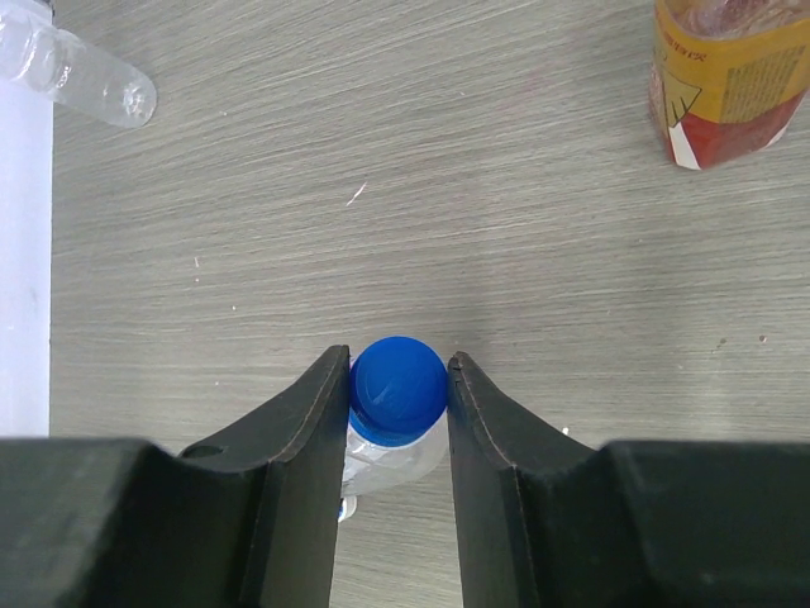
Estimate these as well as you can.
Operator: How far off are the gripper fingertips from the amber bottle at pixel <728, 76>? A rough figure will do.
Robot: Roughly 18 centimetres
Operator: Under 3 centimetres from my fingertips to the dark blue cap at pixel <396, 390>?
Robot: Yep
